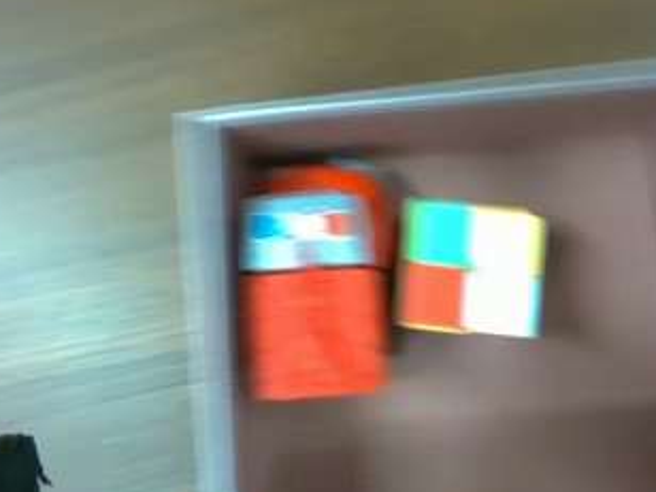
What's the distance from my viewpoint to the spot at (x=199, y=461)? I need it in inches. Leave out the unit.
12.8
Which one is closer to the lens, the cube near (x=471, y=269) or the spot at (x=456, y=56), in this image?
cube near (x=471, y=269)
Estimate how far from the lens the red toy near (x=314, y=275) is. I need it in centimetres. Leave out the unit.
25.5
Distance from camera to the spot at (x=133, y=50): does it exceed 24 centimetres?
Yes.
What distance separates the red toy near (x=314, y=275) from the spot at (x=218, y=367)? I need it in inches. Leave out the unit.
1.8
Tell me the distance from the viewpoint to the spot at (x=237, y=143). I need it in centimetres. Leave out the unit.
27.6
